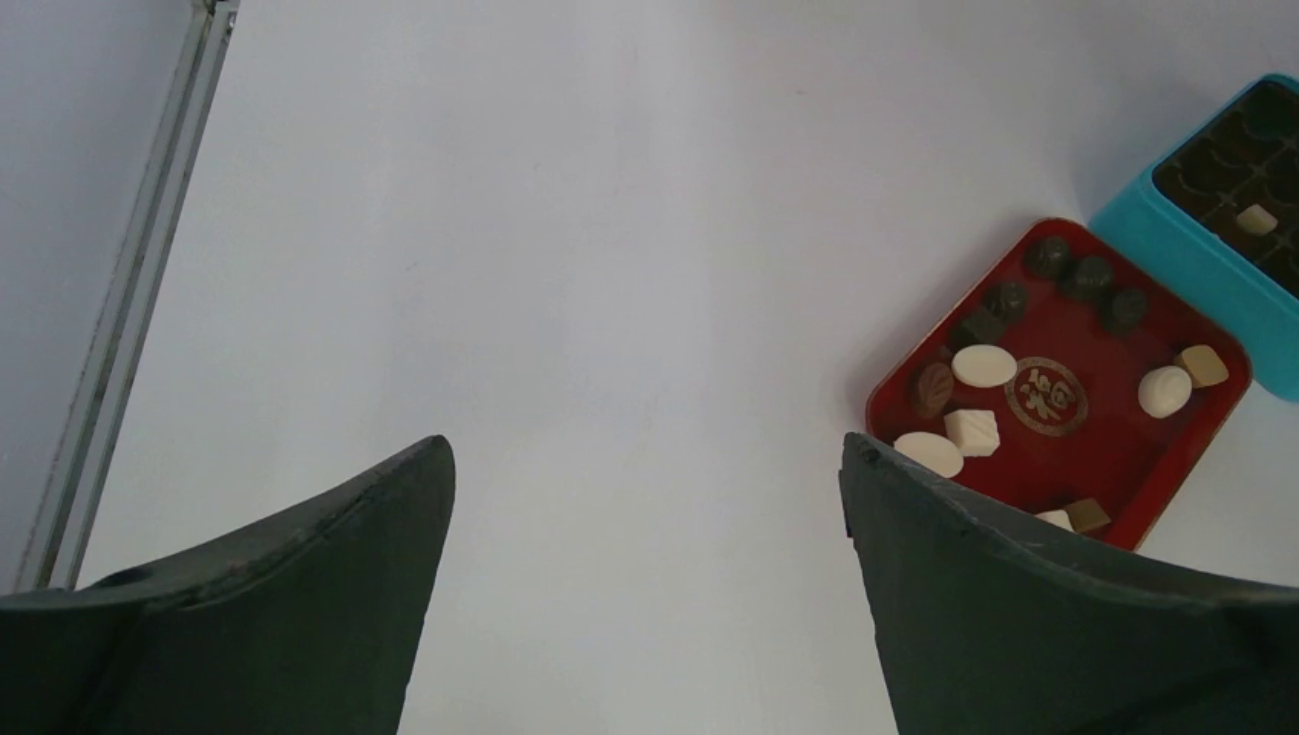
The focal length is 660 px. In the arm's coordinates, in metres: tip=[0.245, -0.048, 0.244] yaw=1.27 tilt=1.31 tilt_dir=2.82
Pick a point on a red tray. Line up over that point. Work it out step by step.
Red tray: pixel (1115, 455)
Going straight down, the gripper lands at: (625, 578)
Error right in the image ≈ 0.308 m
Error up in the image ≈ 0.074 m
Image right, in the arm's axes = (cos(yaw), sin(yaw)) = (cos(1.27), sin(1.27)) = (0.296, 0.955)
Image up, in the arm's axes = (-sin(yaw), cos(yaw)) = (-0.955, 0.296)
Move = error right × image right + error up × image up = 0.308 × (0.296, 0.955) + 0.074 × (-0.955, 0.296) = (0.020, 0.316) m
Target = tip + move = (0.245, -0.048) + (0.020, 0.316) = (0.265, 0.268) m
Length of the move = √(0.020² + 0.316²) = 0.317 m
Already lined up (within 0.02 m)? 0.317 ≥ 0.02, so no
